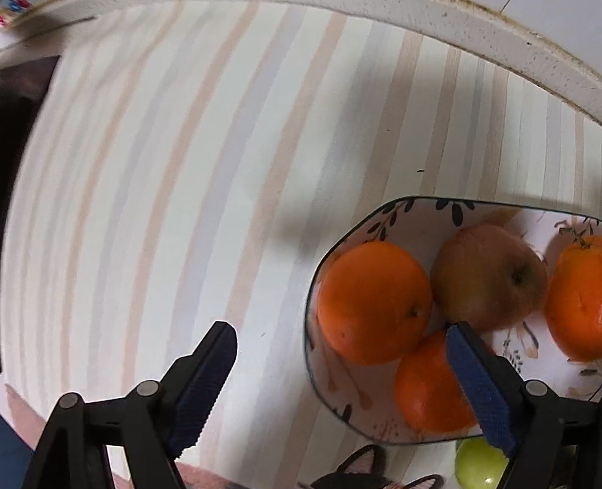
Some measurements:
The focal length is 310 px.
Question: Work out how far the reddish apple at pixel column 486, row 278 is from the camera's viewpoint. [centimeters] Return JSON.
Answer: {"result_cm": 12.6}

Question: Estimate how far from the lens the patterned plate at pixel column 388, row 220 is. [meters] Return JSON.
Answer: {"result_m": 0.173}

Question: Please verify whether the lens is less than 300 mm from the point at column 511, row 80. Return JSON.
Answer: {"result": true}

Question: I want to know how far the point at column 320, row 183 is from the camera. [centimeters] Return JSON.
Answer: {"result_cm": 20.2}

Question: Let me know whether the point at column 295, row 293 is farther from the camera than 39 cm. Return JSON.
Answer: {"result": false}

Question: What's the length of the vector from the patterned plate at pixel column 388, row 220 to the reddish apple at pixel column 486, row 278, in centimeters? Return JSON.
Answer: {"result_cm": 6.7}

